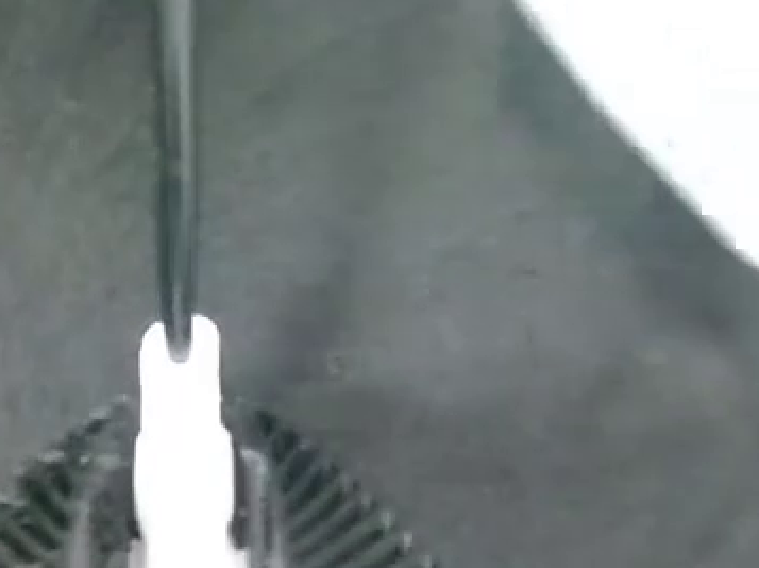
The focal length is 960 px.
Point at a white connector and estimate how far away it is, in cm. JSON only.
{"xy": [186, 566], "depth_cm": 11.6}
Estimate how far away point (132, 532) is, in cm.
11.7
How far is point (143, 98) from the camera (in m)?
0.117
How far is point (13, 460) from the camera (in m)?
0.136
